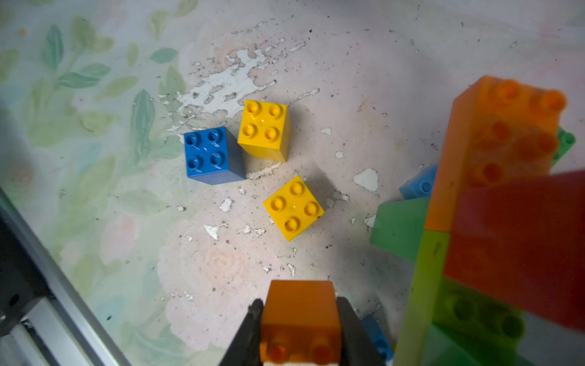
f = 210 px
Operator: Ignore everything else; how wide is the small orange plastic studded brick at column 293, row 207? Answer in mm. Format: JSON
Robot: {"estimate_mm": 31}
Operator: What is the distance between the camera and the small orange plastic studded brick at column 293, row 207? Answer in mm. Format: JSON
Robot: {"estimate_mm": 143}
